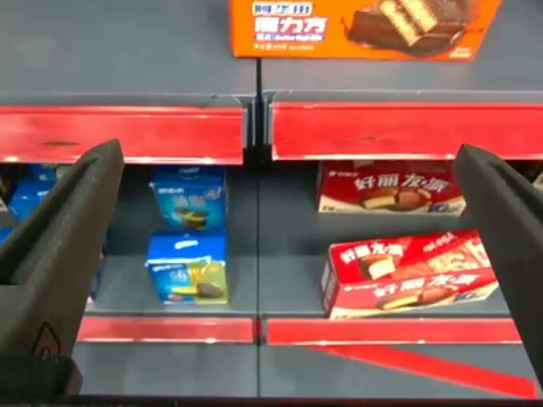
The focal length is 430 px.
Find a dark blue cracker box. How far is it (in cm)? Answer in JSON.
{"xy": [185, 257], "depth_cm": 52.8}
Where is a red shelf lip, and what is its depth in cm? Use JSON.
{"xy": [171, 135], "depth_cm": 29.2}
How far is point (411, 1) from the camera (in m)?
0.274
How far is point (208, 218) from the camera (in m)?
0.641
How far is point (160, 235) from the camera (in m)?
0.542
